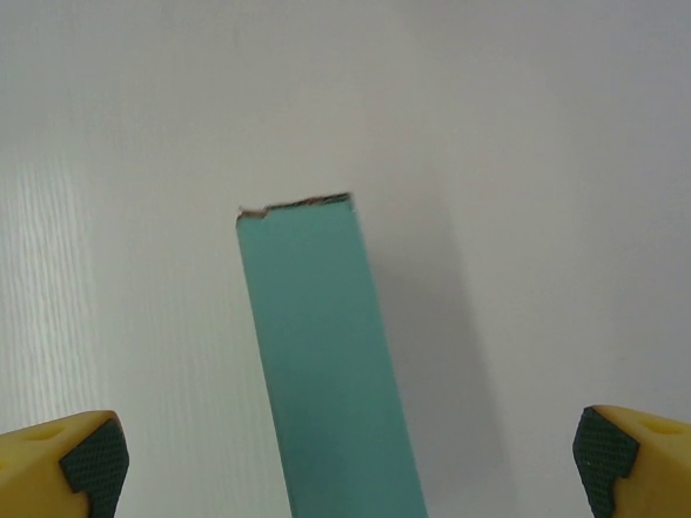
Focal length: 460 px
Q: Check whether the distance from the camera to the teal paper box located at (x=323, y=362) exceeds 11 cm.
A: yes
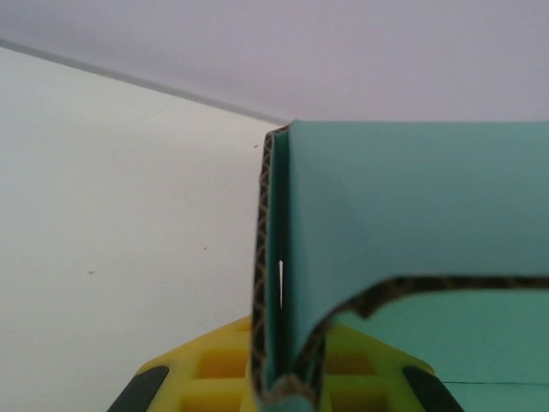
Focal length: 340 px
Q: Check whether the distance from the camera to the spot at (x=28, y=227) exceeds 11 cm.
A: yes
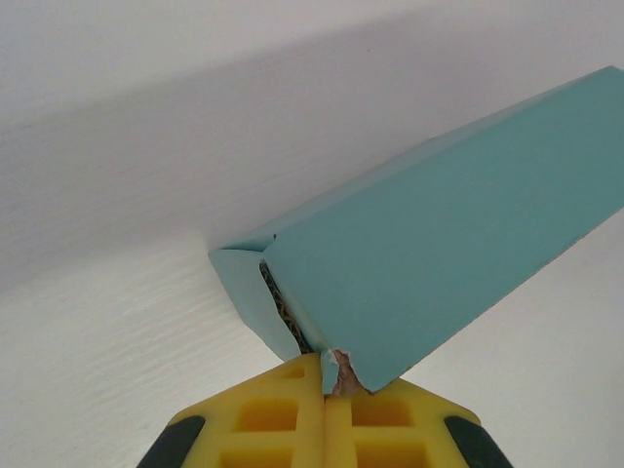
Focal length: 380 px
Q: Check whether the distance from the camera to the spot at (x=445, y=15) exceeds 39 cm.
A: no
